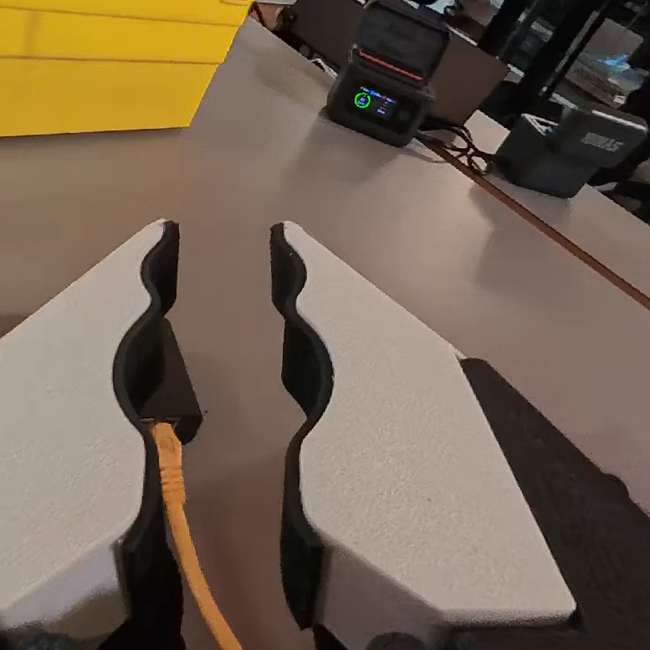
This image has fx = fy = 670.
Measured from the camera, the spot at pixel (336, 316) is 0.105 metres away.
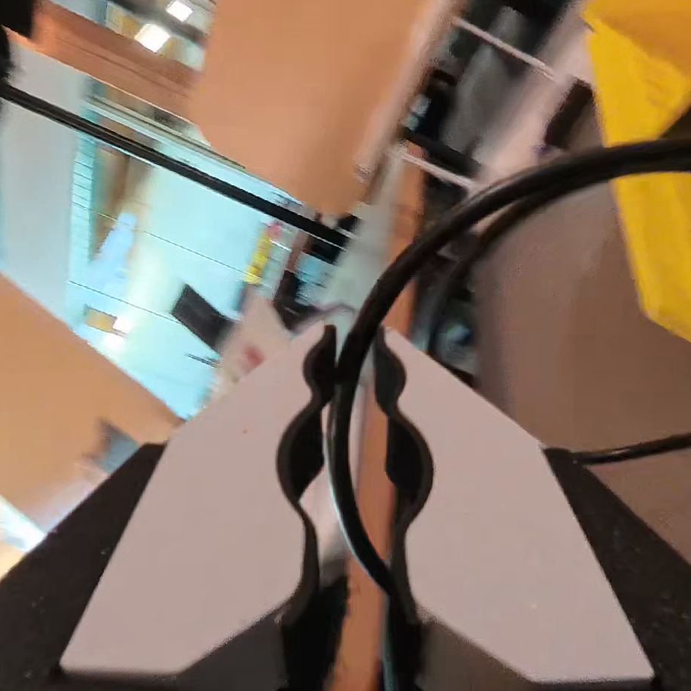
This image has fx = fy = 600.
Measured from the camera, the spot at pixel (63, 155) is 4.763 metres away.
